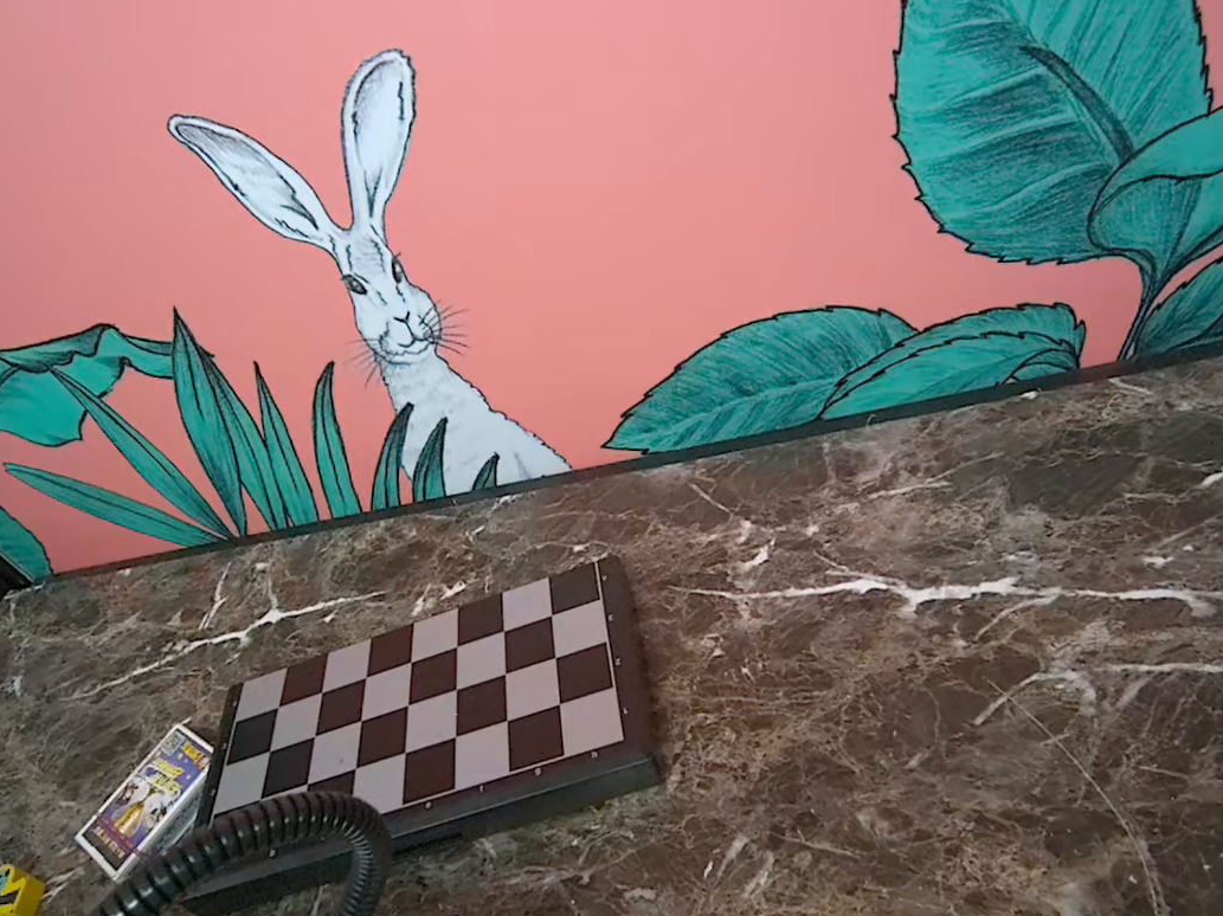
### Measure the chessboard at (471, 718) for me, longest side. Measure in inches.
11.1 inches

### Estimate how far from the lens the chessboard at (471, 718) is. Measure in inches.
18.1 inches

